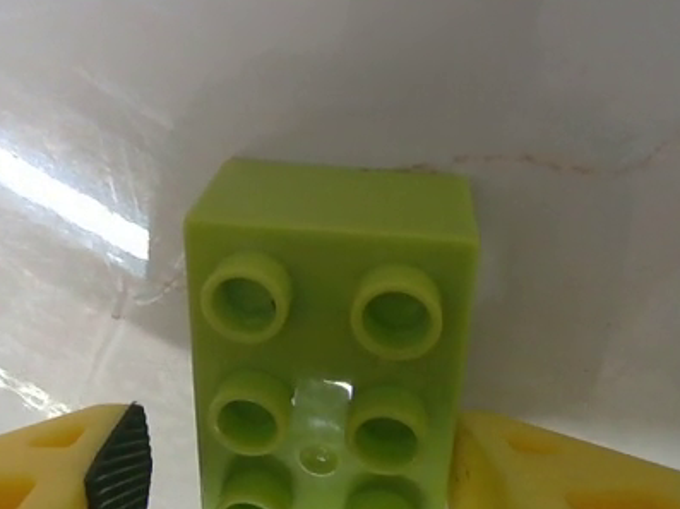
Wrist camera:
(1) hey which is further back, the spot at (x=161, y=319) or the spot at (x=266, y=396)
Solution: The spot at (x=161, y=319)
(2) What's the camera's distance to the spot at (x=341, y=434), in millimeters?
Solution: Approximately 82 mm
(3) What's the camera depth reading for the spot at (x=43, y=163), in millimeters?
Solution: Approximately 92 mm
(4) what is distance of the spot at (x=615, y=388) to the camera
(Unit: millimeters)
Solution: Approximately 99 mm
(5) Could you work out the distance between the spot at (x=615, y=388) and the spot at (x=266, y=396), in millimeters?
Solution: Approximately 51 mm
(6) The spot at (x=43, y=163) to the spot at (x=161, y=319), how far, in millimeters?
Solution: Approximately 29 mm
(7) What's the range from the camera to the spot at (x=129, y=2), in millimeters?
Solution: Approximately 80 mm
